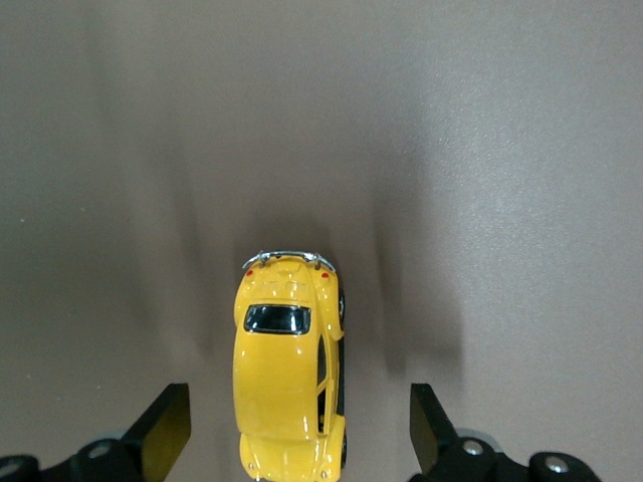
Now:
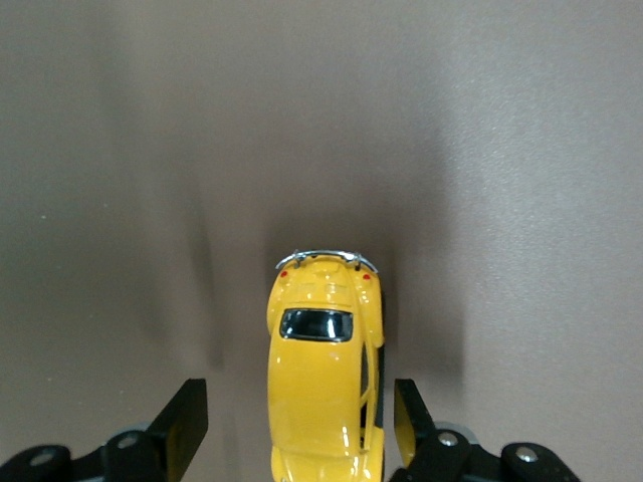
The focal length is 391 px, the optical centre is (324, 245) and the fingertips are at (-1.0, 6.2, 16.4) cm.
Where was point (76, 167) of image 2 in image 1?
[67, 166]
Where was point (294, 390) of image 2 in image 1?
[257, 381]
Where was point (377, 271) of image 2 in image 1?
[335, 270]
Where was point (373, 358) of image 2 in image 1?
[331, 350]
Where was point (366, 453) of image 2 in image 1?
[325, 437]
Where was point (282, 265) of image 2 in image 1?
[249, 265]
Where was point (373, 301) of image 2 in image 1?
[331, 297]
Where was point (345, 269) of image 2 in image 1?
[305, 268]
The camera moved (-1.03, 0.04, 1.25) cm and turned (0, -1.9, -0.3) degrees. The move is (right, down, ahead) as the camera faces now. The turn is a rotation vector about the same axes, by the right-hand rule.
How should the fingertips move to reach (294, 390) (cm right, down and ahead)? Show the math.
Match in image 1: (257, 381)
Lens distortion: small
Corrected for the turn = (257, 381) rotated by (0, 1.9, 0.3) degrees = (270, 380)
Shift in x = 270 - 294 = -24 px
Pixels from centre = 270 - 324 = -54 px
Depth = (focal length * move right - pixels from centre * move ahead) / shift = (391 * (-1.03) - (-54) * 1.25) / (-24) = (-402.73 - (-67.5)) / (-24) = -335.23 / (-24) = 14.0 cm
Right of the camera = (x - centre x) * depth / focal length = (294 - 324) * 14.0 / 391 = -1.1 cm
Down from the camera = (y - centre y) * depth / focal length = (390 - 245) * 14.0 / 391 = 5.2 cm
From the fingertips = (right, down, depth) - fingertips = (-1.1, 5.2, 14.0) - (-1.0, 6.2, 16.4) = (-0.1, -1.0, -2.4) cm
Would the fingertips close on that exact spot? maybe
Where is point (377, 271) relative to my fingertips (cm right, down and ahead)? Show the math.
Match in image 1: (335, 270)
Lens distortion: small
Corrected for the turn = (335, 270) rotated by (0, 1.9, 0.3) degrees = (348, 270)
Shift in x = 348 - 377 = -29 px
Pixels from centre = 348 - 324 = 24 px
Depth = (focal length * move right - pixels from centre * move ahead) / shift = (391 * (-1.03) - 24 * 1.25) / (-29) = (-402.73 - 30) / (-29) = -432.73 / (-29) = 14.9 cm
Right of the camera = (x - centre x) * depth / focal length = (377 - 324) * 14.9 / 391 = 2.0 cm
Down from the camera = (y - centre y) * depth / focal length = (271 - 245) * 14.9 / 391 = 1.0 cm
From the fingertips = (right, down, depth) - fingertips = (2.0, 1.0, 14.9) - (-1.0, 6.2, 16.4) = (3.0, -5.2, -1.5) cm
Would the fingertips close on that exact spot? no
